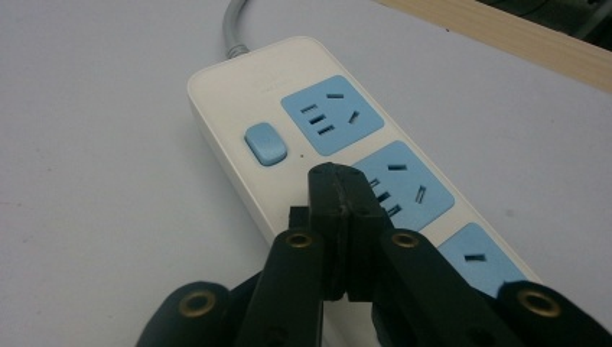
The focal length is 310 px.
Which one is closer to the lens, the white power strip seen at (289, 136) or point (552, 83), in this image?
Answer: The nearer to the camera, of the white power strip seen at (289, 136) and point (552, 83), is the white power strip seen at (289, 136).
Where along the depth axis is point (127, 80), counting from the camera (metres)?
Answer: The z-distance from the camera to point (127, 80) is 0.172 m.
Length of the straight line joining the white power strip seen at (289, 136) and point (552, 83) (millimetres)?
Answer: From the white power strip seen at (289, 136) to point (552, 83) it is 192 mm.
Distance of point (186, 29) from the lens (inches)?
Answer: The distance from the camera to point (186, 29) is 7.7 in.
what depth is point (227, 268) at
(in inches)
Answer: Point (227, 268) lies at roughly 5.0 in from the camera.
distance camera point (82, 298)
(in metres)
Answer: Looking through the camera, point (82, 298) is about 0.117 m away.
